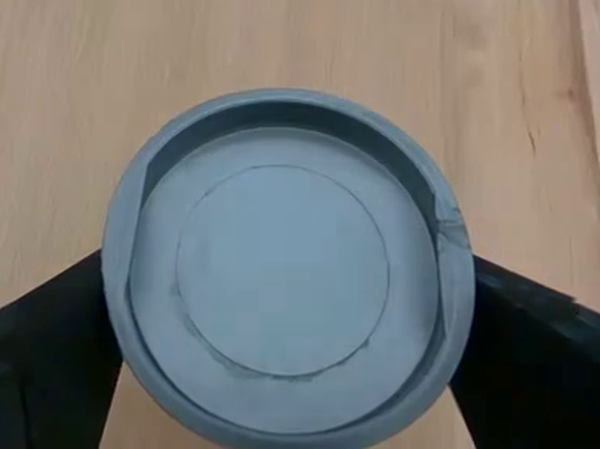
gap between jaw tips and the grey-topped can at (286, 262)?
1.3 centimetres
